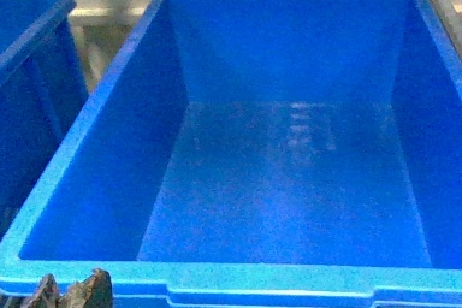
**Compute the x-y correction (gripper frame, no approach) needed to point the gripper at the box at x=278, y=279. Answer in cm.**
left 0.8, down 11.8

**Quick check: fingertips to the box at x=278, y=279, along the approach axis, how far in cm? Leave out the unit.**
13.8

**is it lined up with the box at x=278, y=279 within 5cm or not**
no

